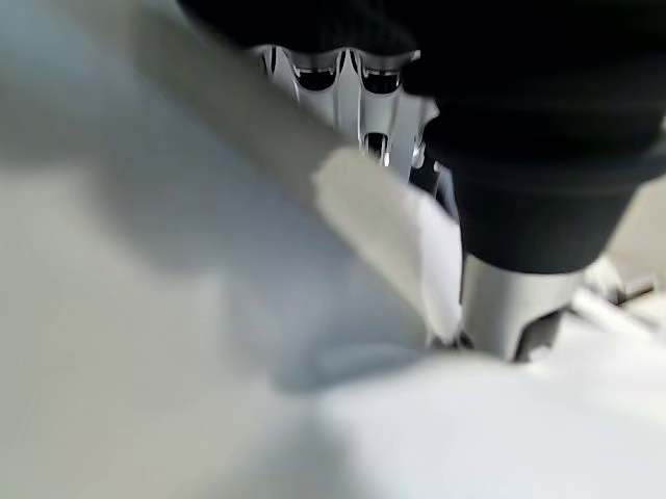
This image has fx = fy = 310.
<question>How far does the camera sit from the sheet ridge located at <364, 209>? (in inches) Number only.</question>
<answer>5.2</answer>
<question>How far does the camera sit from the point at <430, 436>? (in inches) Number only.</question>
<answer>4.1</answer>
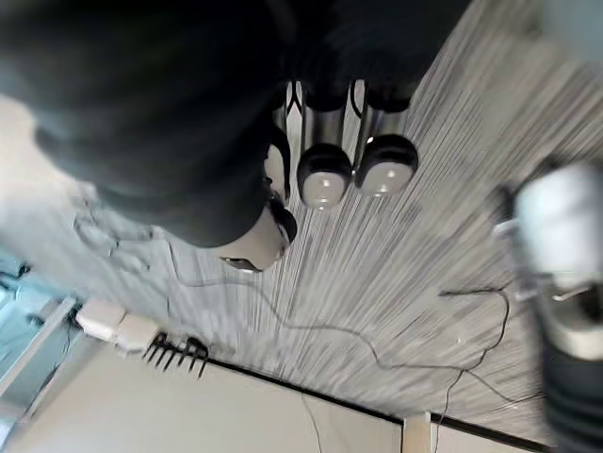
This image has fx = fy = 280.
<question>How far does the camera sit from the plain pale wall located at <236, 415>? (in inches) Number only.</question>
<answer>69.8</answer>
<question>How far does the camera sit from the point at <200, 350>? (in inches) Number only.</question>
<answer>69.3</answer>
